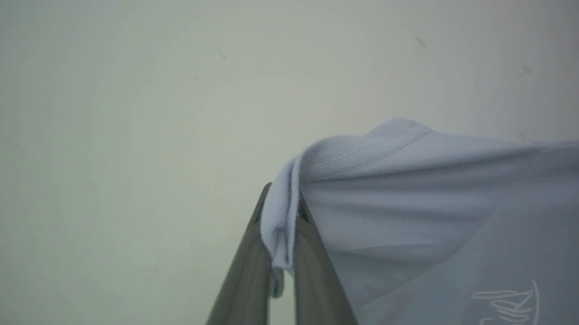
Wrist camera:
### Next: depth of the spot at (98, 113) minus depth of the spot at (387, 35). Answer in a sentence.
Relative to the camera, the spot at (98, 113) is deeper than the spot at (387, 35) by 57 mm.

### how far between the spot at (162, 262) and the spot at (303, 113)
Answer in a sentence.
The Euclidean distance from the spot at (162, 262) to the spot at (303, 113) measures 274 mm.

### Please determine how far apart the spot at (387, 35) and the spot at (85, 16) are. Answer in a sentence.
distance from the spot at (387, 35) to the spot at (85, 16) is roughly 443 mm

